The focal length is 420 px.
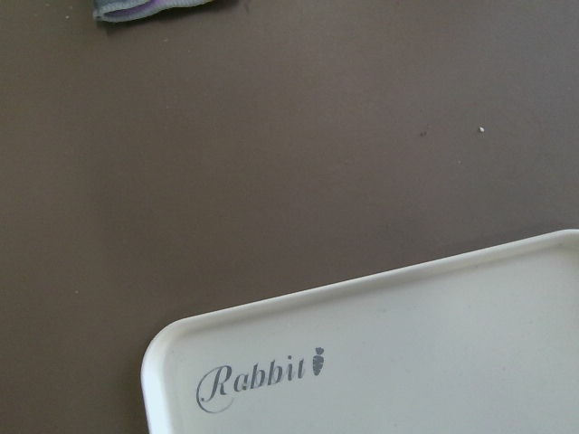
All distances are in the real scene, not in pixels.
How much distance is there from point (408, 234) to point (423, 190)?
0.032 meters

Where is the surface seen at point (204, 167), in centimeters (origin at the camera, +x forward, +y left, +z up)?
(29.8, 6.1, 3.4)

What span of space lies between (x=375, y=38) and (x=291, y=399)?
0.828 ft

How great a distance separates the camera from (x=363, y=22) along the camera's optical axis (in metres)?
0.300

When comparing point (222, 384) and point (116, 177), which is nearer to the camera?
point (222, 384)

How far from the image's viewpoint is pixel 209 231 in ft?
0.953

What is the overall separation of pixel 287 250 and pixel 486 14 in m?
0.215

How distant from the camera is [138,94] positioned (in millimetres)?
311

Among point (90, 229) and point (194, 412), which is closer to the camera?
point (194, 412)

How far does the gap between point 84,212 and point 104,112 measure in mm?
76

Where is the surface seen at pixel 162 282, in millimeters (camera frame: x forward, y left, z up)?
(289, 88, -46)

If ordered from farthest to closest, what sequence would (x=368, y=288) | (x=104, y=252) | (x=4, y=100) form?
(x=4, y=100) → (x=104, y=252) → (x=368, y=288)

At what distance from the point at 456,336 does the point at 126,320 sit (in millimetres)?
218

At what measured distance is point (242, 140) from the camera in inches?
11.71

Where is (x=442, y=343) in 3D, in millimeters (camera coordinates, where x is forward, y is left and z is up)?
(262, -95, -80)

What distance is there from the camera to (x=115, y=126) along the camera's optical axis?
1.017 feet

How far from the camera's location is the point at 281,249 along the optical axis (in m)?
0.283

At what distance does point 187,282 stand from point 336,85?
0.566ft

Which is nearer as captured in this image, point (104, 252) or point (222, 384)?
point (222, 384)

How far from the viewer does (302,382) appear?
0.267 m

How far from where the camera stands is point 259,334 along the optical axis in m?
0.274

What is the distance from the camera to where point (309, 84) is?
298 millimetres

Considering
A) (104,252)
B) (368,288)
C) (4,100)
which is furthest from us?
(4,100)
